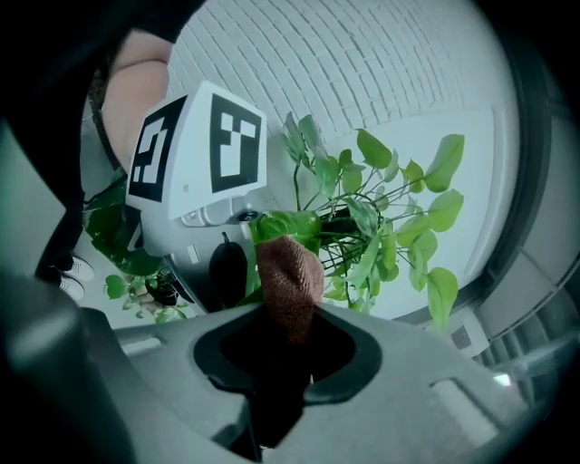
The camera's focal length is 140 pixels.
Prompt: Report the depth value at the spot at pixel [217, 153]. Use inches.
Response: 3.0 inches

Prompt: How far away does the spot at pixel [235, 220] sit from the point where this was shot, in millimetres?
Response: 123 millimetres

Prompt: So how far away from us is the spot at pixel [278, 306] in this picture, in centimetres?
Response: 6.8 centimetres

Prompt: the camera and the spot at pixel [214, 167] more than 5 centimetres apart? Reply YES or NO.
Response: YES

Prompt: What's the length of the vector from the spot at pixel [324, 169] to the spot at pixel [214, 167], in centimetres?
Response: 24.5 centimetres

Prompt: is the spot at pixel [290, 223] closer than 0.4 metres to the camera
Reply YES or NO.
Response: YES

